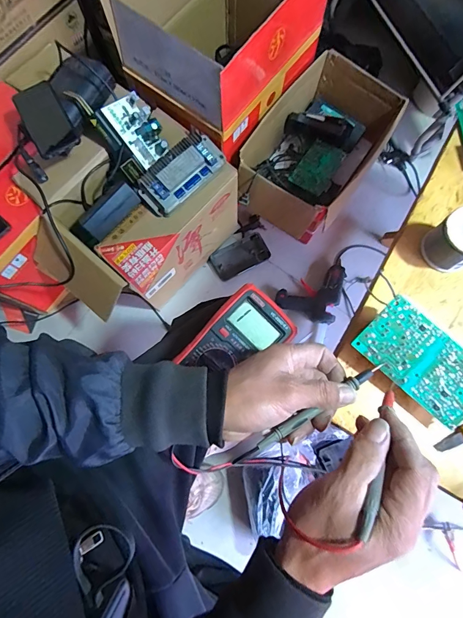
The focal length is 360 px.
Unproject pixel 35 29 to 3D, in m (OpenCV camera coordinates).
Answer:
(-0.426, -0.608, 0.774)

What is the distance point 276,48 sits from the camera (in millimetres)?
722

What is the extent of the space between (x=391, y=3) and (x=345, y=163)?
379mm

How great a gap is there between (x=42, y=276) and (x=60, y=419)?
617mm

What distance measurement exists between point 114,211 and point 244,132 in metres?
0.369

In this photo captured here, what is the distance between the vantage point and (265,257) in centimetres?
96.5

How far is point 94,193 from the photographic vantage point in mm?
770

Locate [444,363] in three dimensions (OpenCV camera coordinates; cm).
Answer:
(20.2, 5.2, 33.8)

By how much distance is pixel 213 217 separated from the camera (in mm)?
778

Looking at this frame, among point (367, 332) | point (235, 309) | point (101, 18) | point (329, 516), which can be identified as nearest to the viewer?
point (329, 516)

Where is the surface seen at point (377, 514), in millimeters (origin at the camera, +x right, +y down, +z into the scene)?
(101, 143, 248)

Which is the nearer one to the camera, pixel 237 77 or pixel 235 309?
pixel 235 309

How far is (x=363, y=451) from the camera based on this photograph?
0.861 ft

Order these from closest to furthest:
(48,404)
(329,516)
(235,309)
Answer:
(329,516) < (48,404) < (235,309)

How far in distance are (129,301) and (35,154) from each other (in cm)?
39.7

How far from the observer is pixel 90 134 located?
74.7cm

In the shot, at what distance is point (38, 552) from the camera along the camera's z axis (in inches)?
10.35

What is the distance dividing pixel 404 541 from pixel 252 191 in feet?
2.489

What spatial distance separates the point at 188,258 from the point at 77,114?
1.170ft

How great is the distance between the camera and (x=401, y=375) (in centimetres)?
34.4

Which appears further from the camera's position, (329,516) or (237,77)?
(237,77)

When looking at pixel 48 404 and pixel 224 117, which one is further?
pixel 224 117

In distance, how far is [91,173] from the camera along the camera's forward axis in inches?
29.02
